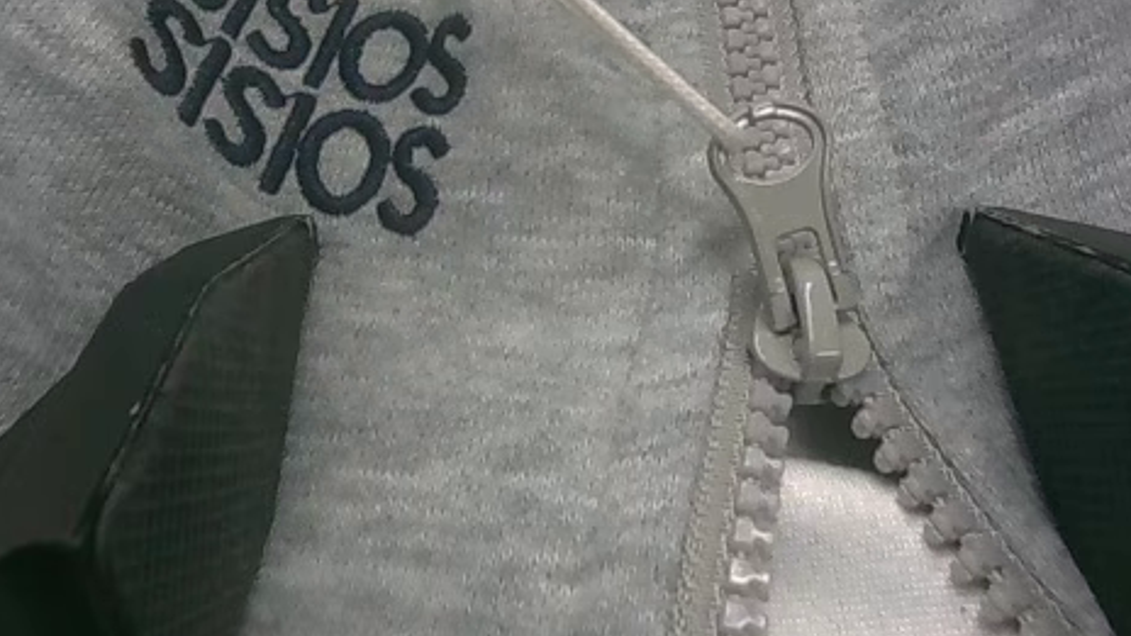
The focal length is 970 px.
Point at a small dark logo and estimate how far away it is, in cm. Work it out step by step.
Location: (281, 40)
Edges: (147, 19), (444, 136)
Span in pixels = sqrt((444 - 147)^2 + (136 - 19)^2) = 319 px
Physical span: about 3.4 cm
Depth = focal length * physical span / span in pixels = 970 * 3.4 / 319 = 10.3 cm
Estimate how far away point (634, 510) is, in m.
0.087
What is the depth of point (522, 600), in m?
0.083
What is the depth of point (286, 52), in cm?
11.1
